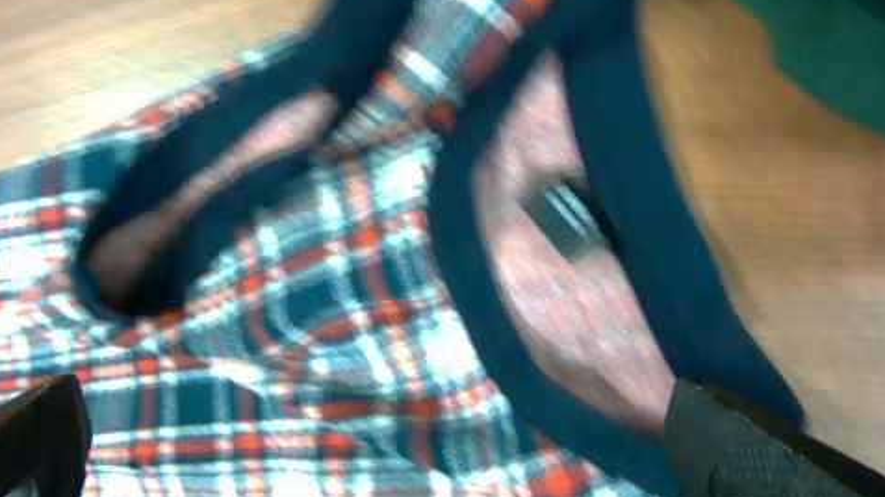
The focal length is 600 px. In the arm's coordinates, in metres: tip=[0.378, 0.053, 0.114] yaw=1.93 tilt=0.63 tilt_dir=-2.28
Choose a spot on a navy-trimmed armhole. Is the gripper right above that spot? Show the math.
Navy-trimmed armhole: pixel (713, 353)
Where the gripper would land: (508, 324)
Offset right in the image ~ 0.064 m
Offset up in the image ~ -0.006 m
Image right, in the arm's axes = (cos(yaw), sin(yaw)) = (cos(1.93), sin(1.93)) = (-0.352, 0.936)
Image up, in the arm's axes = (-sin(yaw), cos(yaw)) = (-0.936, -0.352)
Move = offset right * image right + offset up * image up = 0.064 * (-0.352, 0.936) + (-0.006) * (-0.936, -0.352) = (-0.017, 0.062) m
Goal = tip + move = (0.378, 0.053) + (-0.017, 0.062) = (0.361, 0.115) m
Length of the move = sqrt((-0.017)**2 + 0.062**2) = 0.064 m
Lined up (within 0.02 m)? 0.064 >= 0.02, so no
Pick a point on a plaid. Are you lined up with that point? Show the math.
Plaid: pixel (295, 401)
Where the gripper would land: (508, 324)
Offset right in the image ~ -0.084 m
Offset up in the image ~ -0.034 m
Image right, in the arm's axes = (cos(yaw), sin(yaw)) = (cos(1.93), sin(1.93)) = (-0.352, 0.936)
Image up, in the arm's axes = (-sin(yaw), cos(yaw)) = (-0.936, -0.352)
Move = offset right * image right + offset up * image up = -0.084 * (-0.352, 0.936) + (-0.034) * (-0.936, -0.352) = (0.061, -0.067) m
Goal = tip + move = (0.378, 0.053) + (0.061, -0.067) = (0.439, -0.014) m
Length of the move = sqrt(0.061**2 + (-0.067)**2) = 0.091 m
Lined up (within 0.02 m)? 0.091 >= 0.02, so no
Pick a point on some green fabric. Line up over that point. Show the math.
Green fabric: pixel (865, 56)
Where the gripper would land: (508, 324)
Offset right in the image ~ 0.106 m
Offset up in the image ~ 0.081 m
Image right, in the arm's axes = (cos(yaw), sin(yaw)) = (cos(1.93), sin(1.93)) = (-0.352, 0.936)
Image up, in the arm's axes = (-sin(yaw), cos(yaw)) = (-0.936, -0.352)
Move = offset right * image right + offset up * image up = 0.106 * (-0.352, 0.936) + 0.081 * (-0.936, -0.352) = (-0.113, 0.071) m
Goal = tip + move = (0.378, 0.053) + (-0.113, 0.071) = (0.265, 0.124) m
Length of the move = sqrt((-0.113)**2 + 0.071**2) = 0.133 m
Lined up already (within 0.02 m)? 0.133 >= 0.02, so no
